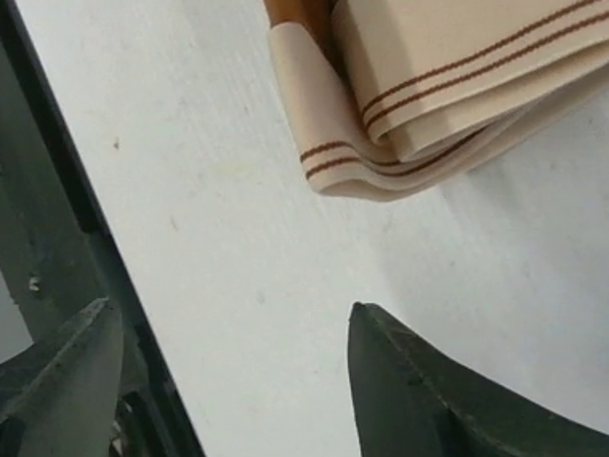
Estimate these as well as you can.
depth at point [457, 228]:
204 millimeters
further back: point [444, 403] or point [524, 164]:
Point [524, 164]
proximity winner point [39, 273] vs point [470, 106]:
Point [470, 106]
